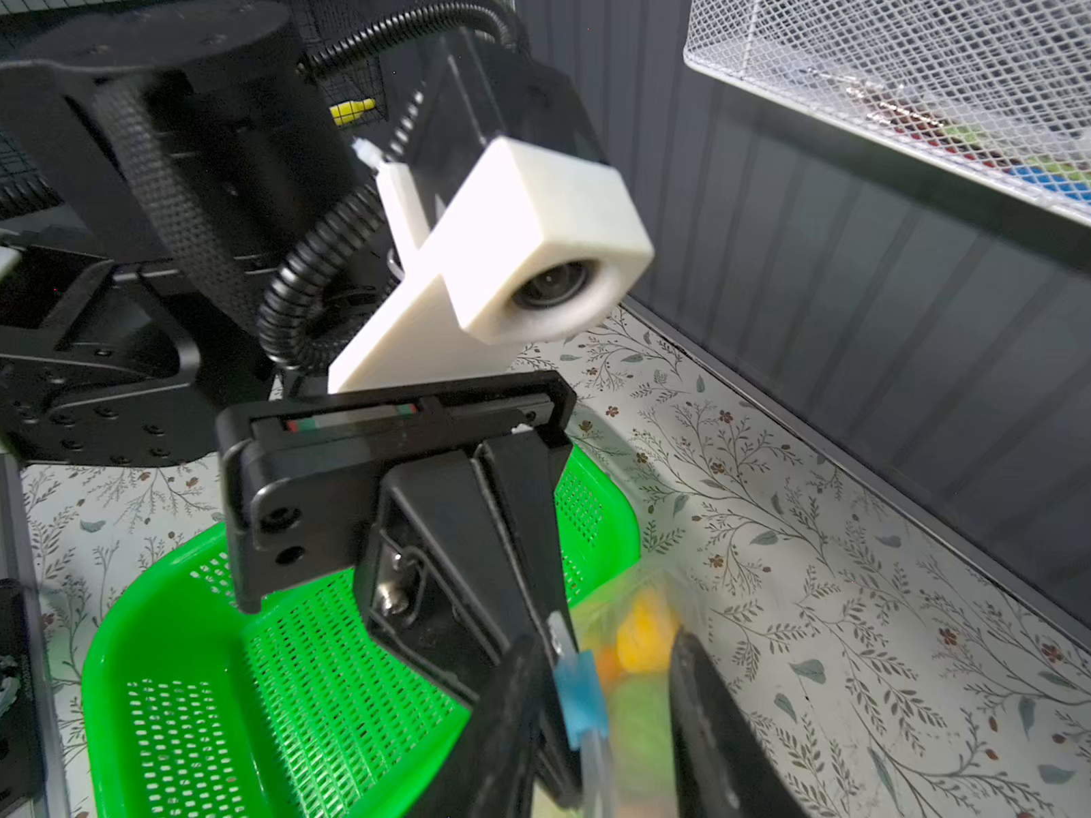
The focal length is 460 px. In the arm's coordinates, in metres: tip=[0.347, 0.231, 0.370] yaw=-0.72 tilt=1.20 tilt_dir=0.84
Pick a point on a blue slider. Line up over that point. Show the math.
Blue slider: at (581, 697)
Where the gripper would land: (600, 674)
Offset right in the image ≈ -0.004 m
Offset up in the image ≈ -0.005 m
Image right, in the arm's axes = (cos(yaw), sin(yaw)) = (cos(-0.72), sin(-0.72)) = (0.752, -0.659)
Image up, in the arm's axes = (-sin(yaw), cos(yaw)) = (0.659, 0.752)
Move = offset right × image right + offset up × image up = -0.004 × (0.752, -0.659) + (-0.005) × (0.659, 0.752) = (-0.006, -0.001) m
New position = tip + move = (0.347, 0.231) + (-0.006, -0.001) = (0.341, 0.230) m
Length of the move = √((-0.006)² + (-0.001)²) = 0.006 m
Lined up already (within 0.02 m)? 0.006 < 0.02, so yes
